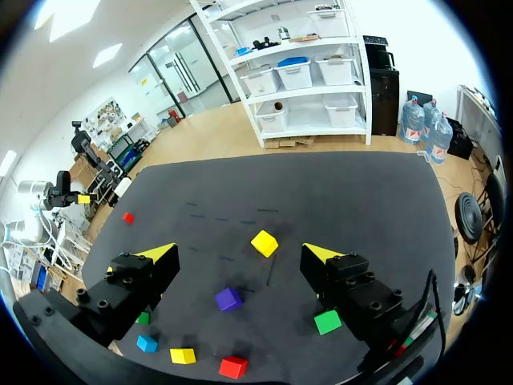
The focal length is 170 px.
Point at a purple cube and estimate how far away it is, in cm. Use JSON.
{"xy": [228, 300], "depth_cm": 21.5}
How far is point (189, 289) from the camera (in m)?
0.28
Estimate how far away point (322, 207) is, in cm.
29.8
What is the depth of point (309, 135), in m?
1.44
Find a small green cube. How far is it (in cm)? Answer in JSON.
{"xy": [326, 321], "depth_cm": 15.0}
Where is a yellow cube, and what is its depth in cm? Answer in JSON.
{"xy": [264, 242], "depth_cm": 26.5}
